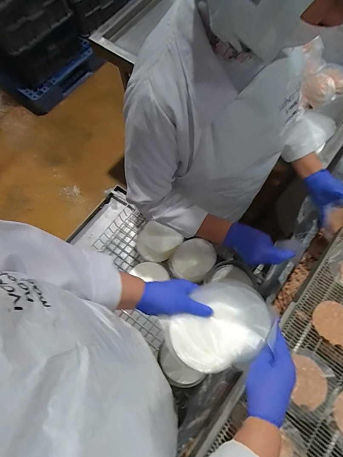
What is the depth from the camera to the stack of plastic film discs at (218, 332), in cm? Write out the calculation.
Edges: (179, 359), (260, 294)
Actual size parallel to the image plane ≈ 17.8 cm
Apparent size = √((260 - 179)² + (359 - 294)²) = 104 px
Focal length ≈ 280 px
Distance = focal length × actual size / apparent size = 280 × 17.8 / 104 = 47.9 cm
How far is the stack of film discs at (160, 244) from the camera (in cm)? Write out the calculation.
Edges: (168, 226), (145, 260)
Actual size parallel to the image plane ≈ 13.4 cm
Apparent size = √((168 - 145)² + (260 - 226)²) = 41 px
Distance = focal length × actual size / apparent size = 280 × 13.4 / 41 = 91.5 cm
